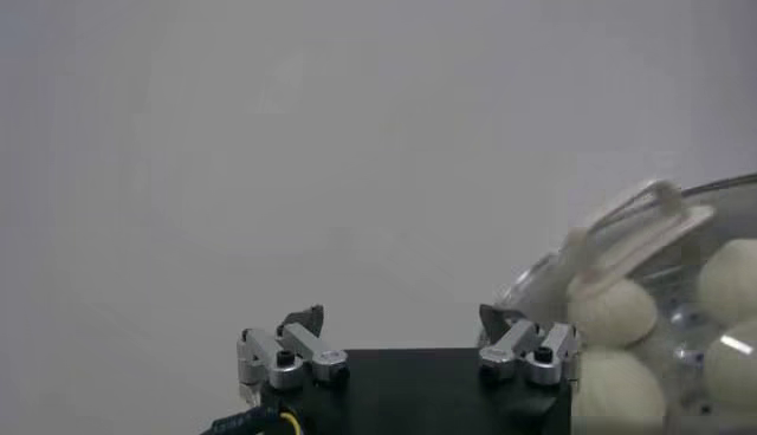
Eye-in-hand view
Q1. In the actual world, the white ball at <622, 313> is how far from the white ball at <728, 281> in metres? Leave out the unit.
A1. 0.079

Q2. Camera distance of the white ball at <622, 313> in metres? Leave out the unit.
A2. 0.337

